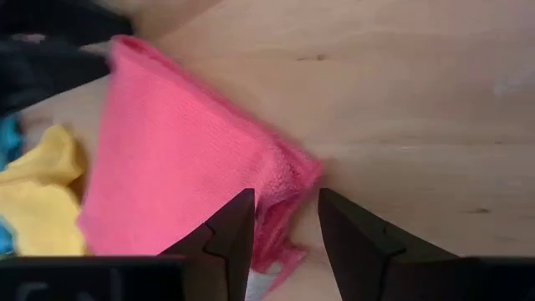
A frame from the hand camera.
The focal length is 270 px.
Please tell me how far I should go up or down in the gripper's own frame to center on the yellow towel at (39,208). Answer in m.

Down by 0.090m.

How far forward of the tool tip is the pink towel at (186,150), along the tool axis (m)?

0.048m.

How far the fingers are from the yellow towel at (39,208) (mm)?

285mm.

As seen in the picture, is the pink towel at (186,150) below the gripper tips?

No.

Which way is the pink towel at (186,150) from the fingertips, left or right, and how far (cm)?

Left by 5.7cm.

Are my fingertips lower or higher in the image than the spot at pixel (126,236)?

Higher.

